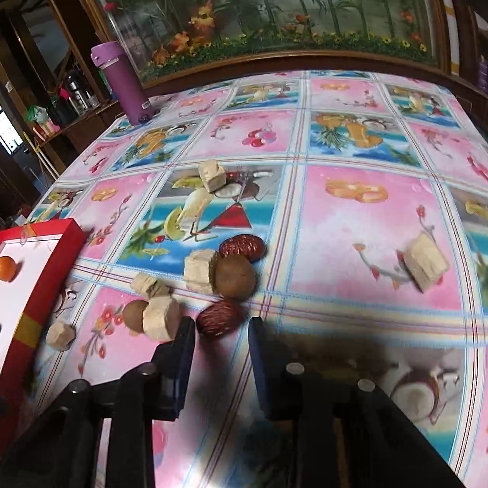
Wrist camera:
Hey, how would you shift the red date @ (248, 245) so it ends up where the brown round fruit @ (235, 276) is? Use the camera's left/right, up/down and forward/back. In cm, please. No need to be exact.

1 centimeter to the left, 2 centimeters down, 2 centimeters back.

Is the brown round fruit @ (235, 276) too wide for a parallel gripper with a 1 centimeter stroke? True or false?

True.

